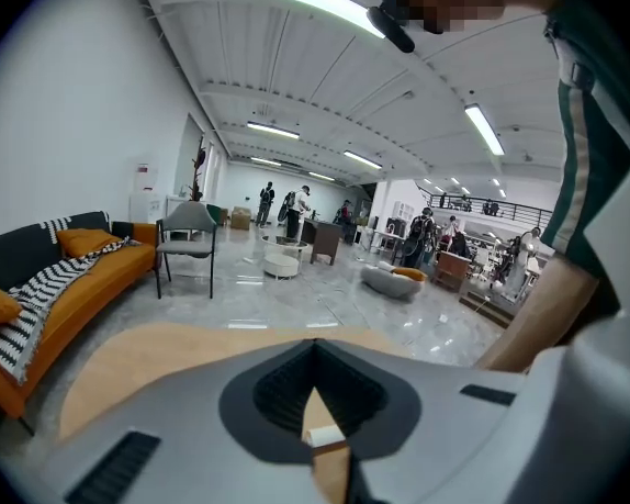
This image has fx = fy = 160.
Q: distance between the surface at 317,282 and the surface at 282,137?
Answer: about 4.31 m
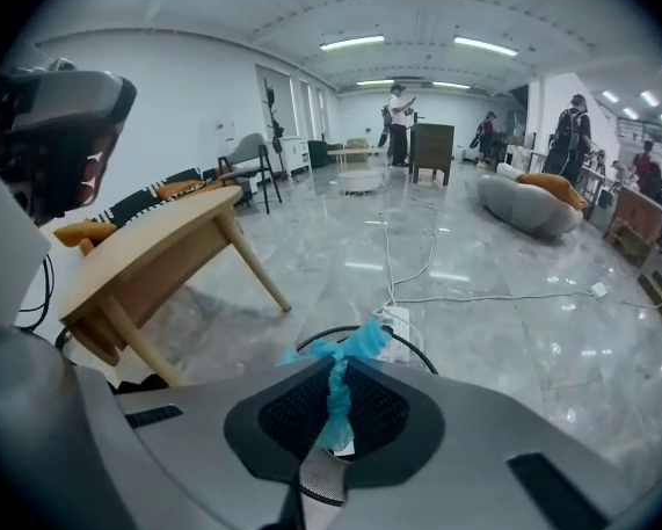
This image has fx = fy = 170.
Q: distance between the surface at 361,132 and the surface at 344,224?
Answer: about 5.36 m
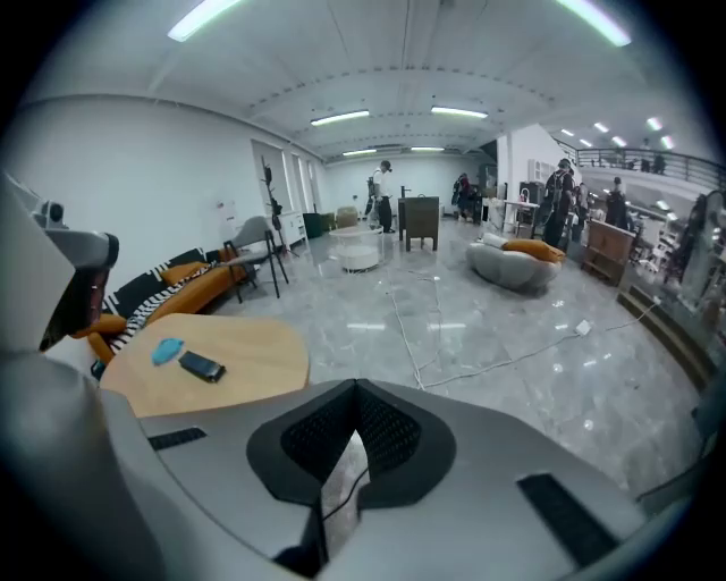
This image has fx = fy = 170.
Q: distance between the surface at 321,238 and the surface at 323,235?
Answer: about 0.48 m
